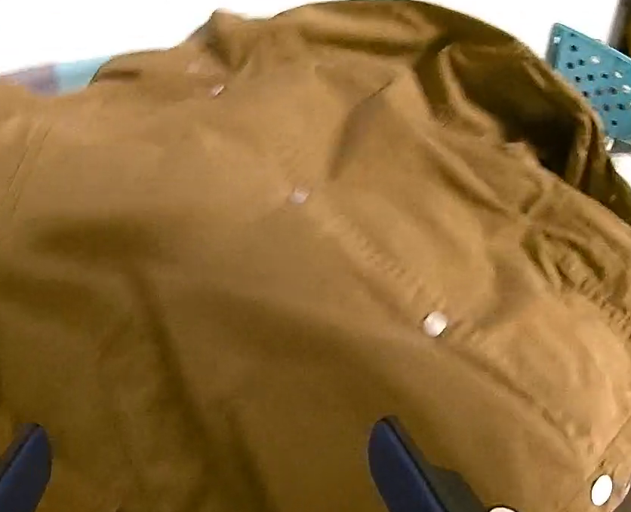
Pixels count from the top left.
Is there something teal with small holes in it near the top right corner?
Yes, there is.
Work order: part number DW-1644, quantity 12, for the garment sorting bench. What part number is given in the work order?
DW-1644
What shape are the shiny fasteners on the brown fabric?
Round
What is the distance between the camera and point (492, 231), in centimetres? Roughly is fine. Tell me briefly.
Somewhere near 35 centimeters.
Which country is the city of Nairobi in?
Nairobi is in Kenya.
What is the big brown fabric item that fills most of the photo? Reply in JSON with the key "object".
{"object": "jacket"}
